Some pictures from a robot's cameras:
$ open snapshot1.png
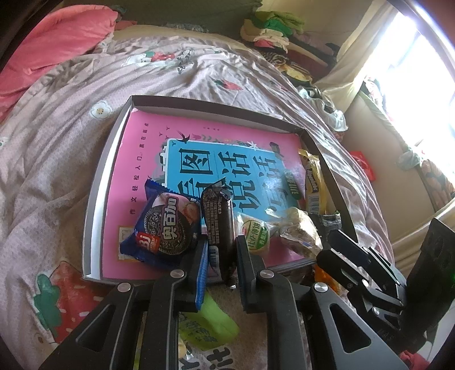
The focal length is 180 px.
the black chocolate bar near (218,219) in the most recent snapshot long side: 7 cm.
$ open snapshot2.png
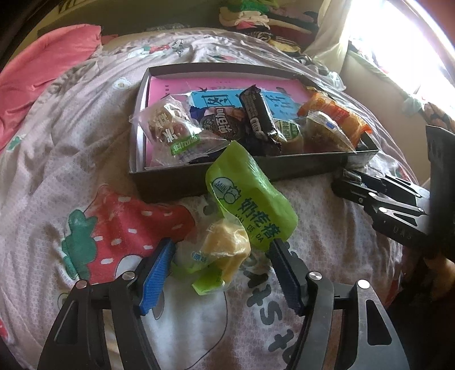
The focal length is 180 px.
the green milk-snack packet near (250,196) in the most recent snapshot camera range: 11 cm.
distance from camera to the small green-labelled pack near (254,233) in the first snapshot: 15 cm.
